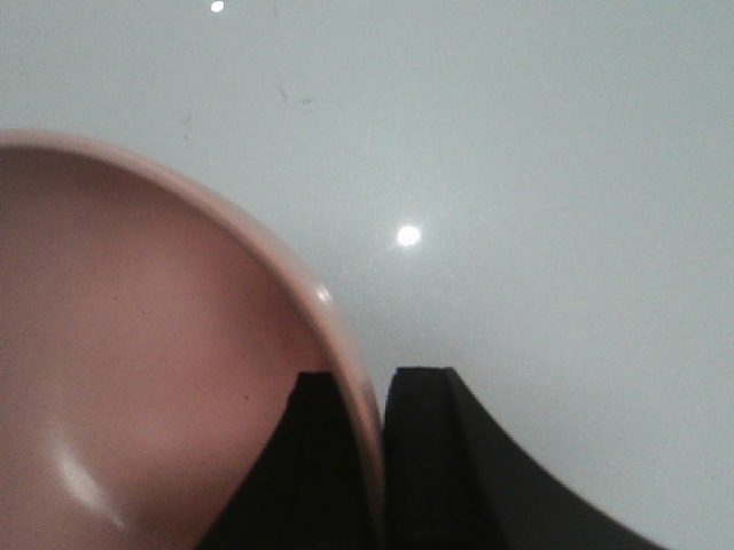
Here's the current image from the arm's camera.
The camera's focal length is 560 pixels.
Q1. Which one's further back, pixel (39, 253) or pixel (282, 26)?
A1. Pixel (282, 26) is deeper.

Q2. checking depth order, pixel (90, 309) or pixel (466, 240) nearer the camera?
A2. Pixel (90, 309).

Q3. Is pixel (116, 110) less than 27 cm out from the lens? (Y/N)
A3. N

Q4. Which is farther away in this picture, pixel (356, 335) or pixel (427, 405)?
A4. Pixel (356, 335), I'd say.

